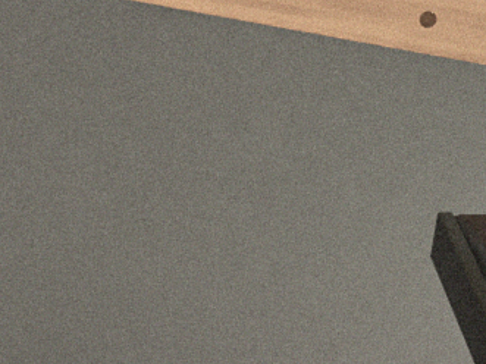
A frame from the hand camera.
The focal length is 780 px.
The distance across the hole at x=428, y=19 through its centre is 0.7 cm.
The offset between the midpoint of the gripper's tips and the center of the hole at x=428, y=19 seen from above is 7.0 cm.
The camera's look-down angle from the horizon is 73 degrees.
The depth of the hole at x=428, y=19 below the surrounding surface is 0.5 cm.
